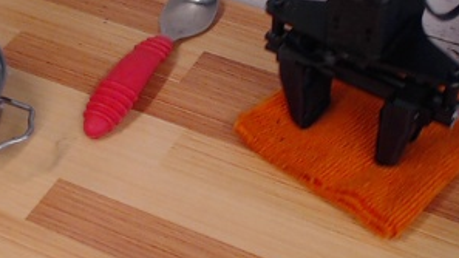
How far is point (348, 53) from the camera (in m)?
0.436
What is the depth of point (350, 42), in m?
0.431
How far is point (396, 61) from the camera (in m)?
0.430
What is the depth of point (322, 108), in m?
0.499
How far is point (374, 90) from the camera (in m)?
0.447
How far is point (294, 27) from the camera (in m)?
0.453
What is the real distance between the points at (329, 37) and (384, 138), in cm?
5.5
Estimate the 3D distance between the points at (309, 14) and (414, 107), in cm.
7.1
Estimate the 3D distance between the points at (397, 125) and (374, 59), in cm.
3.4
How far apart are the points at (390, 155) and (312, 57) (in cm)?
6.1
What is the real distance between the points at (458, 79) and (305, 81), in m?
0.078
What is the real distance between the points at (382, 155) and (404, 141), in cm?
1.8
